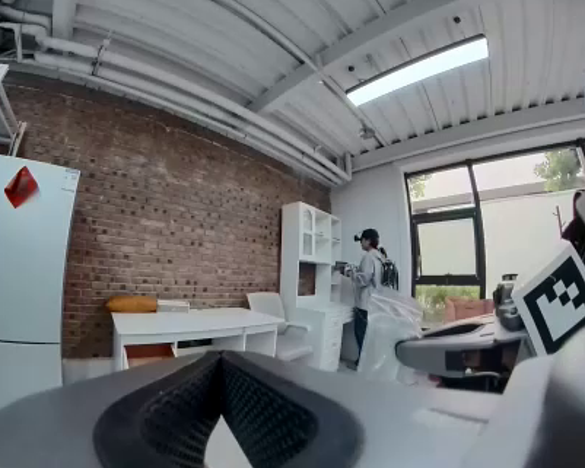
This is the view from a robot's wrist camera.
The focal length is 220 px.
Question: For the log: distance between point (415, 231) and the drawer @ (146, 352)? (in m)
Answer: Roughly 3.60 m in a straight line.

Question: what depth is the drawer @ (146, 352) at
(in m)
Answer: Maybe 0.97 m.

Question: between point (415, 231) and point (260, 390) which is further from camera
Answer: I'd go with point (415, 231).

Question: For this image, determine the depth of point (272, 436). (in m)
Answer: Roughly 0.07 m from the viewpoint.

Question: Estimate the distance between the camera and point (21, 232). (in m)
Answer: Close to 0.46 m.

